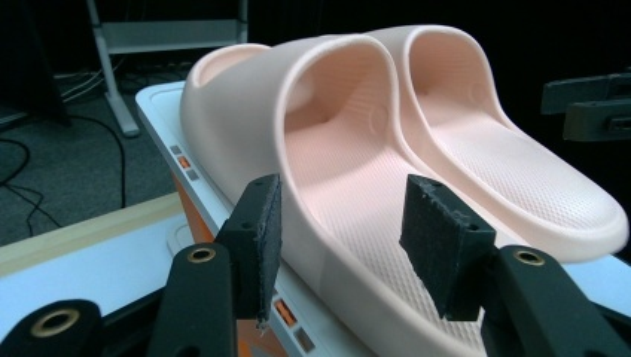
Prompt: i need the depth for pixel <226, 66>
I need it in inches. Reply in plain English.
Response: In camera coordinates, pixel <226, 66> has a depth of 8.8 inches.

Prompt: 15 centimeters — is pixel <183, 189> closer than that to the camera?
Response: No.

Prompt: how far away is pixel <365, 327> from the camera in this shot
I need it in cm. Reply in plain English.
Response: Measured from the camera, pixel <365, 327> is 11.7 centimeters away.

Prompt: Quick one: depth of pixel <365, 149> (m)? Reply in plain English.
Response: Pixel <365, 149> has a depth from the camera of 0.184 meters.

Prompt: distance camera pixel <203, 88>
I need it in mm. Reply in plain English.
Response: The z-distance from the camera to pixel <203, 88> is 187 millimeters.

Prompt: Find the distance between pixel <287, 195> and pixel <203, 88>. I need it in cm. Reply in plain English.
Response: Between pixel <287, 195> and pixel <203, 88>, the distance is 9.6 centimeters.

